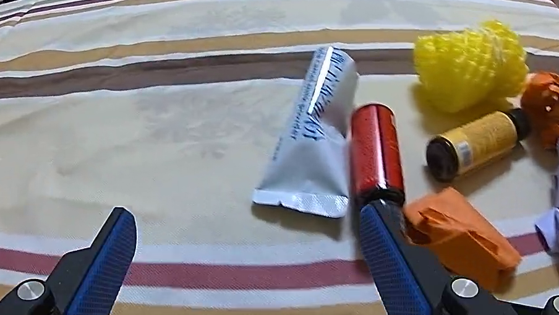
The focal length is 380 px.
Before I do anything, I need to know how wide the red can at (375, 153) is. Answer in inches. My estimate is 0.9 inches.
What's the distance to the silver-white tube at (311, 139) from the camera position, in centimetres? Around 17.1 centimetres.
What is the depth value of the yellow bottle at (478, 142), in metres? 0.159 metres, roughly.
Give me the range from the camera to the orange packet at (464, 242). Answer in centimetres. Close to 12.8 centimetres.
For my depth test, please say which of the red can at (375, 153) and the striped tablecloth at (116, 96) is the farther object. I'd go with the striped tablecloth.
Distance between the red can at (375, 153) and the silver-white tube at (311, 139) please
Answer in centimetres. Somewhere around 3.0 centimetres.
